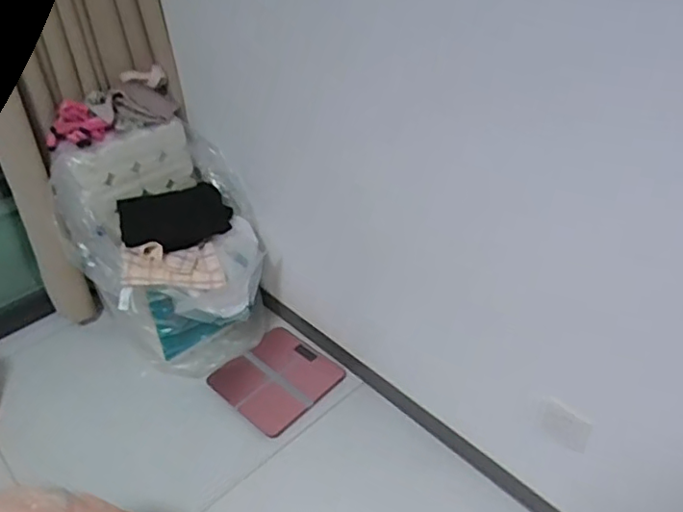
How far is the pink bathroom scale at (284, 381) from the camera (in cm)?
153.2
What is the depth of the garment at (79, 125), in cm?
142.8
